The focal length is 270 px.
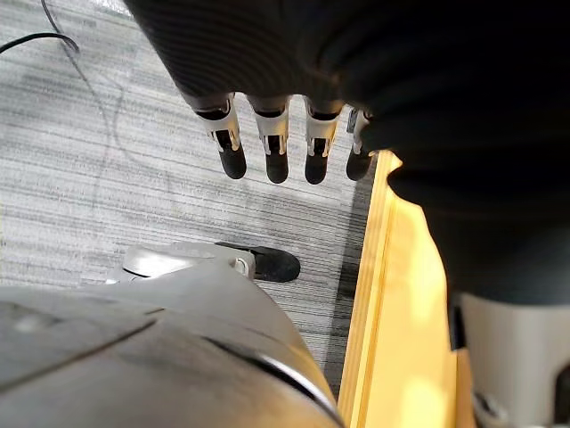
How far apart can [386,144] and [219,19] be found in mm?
46

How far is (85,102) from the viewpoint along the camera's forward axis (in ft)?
1.681

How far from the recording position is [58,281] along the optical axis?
1.610 ft

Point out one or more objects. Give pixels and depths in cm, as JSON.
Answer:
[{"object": "grey floor", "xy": [106, 179], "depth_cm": 51.4}]

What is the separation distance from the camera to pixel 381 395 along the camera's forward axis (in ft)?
1.191

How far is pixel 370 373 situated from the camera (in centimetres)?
36.5

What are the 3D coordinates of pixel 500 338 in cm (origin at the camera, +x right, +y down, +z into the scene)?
(4.7, 2.6, 6.0)

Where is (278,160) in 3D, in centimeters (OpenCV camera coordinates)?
(-1.0, -4.2, 18.1)

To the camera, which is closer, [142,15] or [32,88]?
[142,15]

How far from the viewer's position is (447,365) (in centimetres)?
39.6

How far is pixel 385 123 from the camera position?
5.9 centimetres

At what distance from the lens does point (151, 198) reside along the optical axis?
0.527 meters

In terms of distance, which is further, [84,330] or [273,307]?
[273,307]

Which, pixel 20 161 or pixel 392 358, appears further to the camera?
pixel 20 161

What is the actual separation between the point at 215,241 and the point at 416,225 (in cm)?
37.3

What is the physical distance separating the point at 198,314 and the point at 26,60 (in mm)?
691

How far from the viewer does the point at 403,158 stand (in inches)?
2.43

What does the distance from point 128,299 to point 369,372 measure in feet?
1.170
